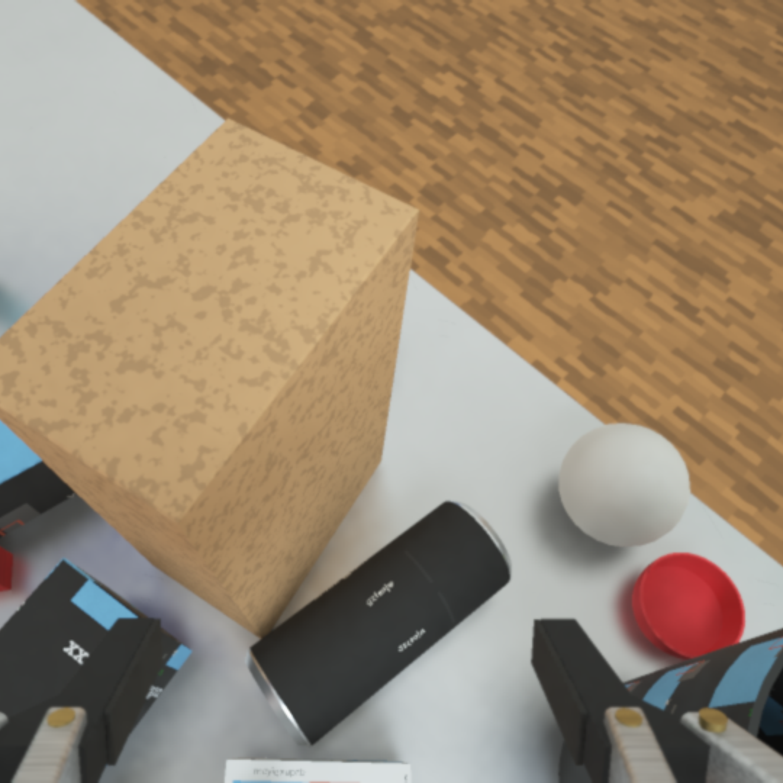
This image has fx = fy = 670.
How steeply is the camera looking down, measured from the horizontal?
62°.

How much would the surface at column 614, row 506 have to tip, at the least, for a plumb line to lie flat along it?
40°.

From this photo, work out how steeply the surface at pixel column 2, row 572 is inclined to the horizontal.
88°.

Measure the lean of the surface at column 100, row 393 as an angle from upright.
90°.

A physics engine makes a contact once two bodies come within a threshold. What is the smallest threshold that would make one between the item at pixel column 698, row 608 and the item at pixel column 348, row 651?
2.8 inches.

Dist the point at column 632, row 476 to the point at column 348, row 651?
6.4 inches.

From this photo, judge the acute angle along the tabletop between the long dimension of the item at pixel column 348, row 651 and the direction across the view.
38°.

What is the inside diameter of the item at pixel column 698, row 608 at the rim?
2.0 inches.

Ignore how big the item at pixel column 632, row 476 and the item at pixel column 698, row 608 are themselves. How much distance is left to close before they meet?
0.4 inches.

